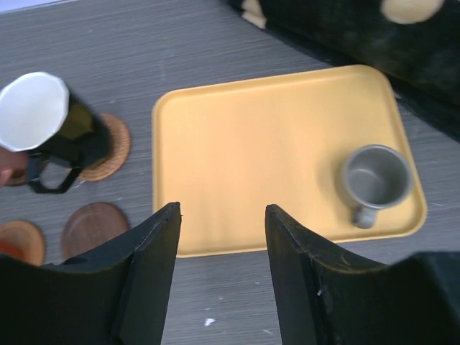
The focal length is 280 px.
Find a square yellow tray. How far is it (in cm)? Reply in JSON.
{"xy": [241, 146], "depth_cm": 36.2}
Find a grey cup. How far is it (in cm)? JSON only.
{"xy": [376, 177], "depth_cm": 32.2}
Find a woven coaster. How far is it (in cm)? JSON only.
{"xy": [23, 233], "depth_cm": 35.8}
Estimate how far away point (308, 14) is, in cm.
32.5
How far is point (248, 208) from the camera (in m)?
0.338
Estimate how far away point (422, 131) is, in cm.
34.3
